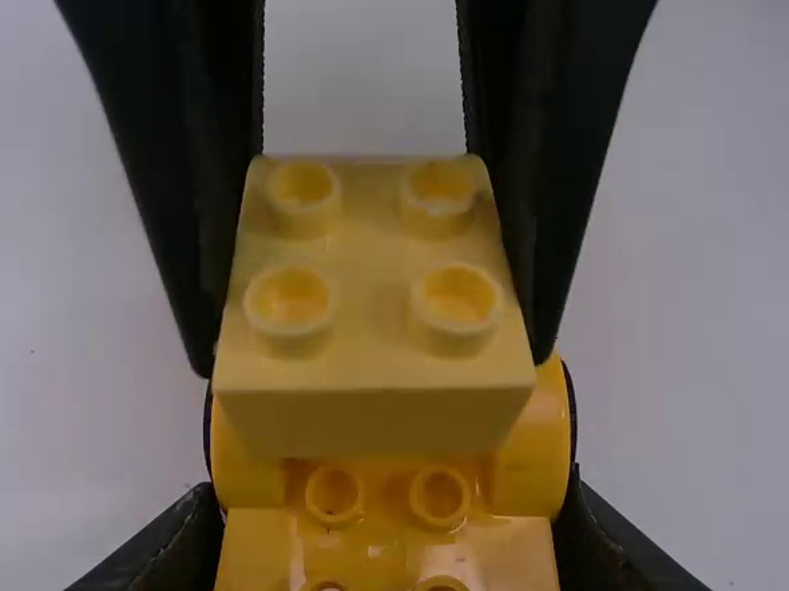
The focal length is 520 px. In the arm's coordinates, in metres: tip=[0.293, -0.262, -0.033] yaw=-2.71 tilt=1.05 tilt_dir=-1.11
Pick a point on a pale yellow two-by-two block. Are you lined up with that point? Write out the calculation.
Pale yellow two-by-two block: pixel (373, 293)
Spot straight below the gripper: (375, 515)
Offset right in the image ≈ 0.003 m
Offset up in the image ≈ 0.013 m
Image right, in the arm's axes = (cos(yaw), sin(yaw)) = (cos(-2.71), sin(-2.71)) = (-0.908, -0.418)
Image up, in the arm's axes = (-sin(yaw), cos(yaw)) = (0.418, -0.908)
Move = offset right × image right + offset up × image up = 0.003 × (-0.908, -0.418) + 0.013 × (0.418, -0.908) = (0.003, -0.013) m
New position = tip + move = (0.293, -0.262) + (0.003, -0.013) = (0.296, -0.275) m
Length of the move = √(0.003² + (-0.013)²) = 0.013 m
Lined up (within 0.02 m)? 0.013 < 0.02, so yes
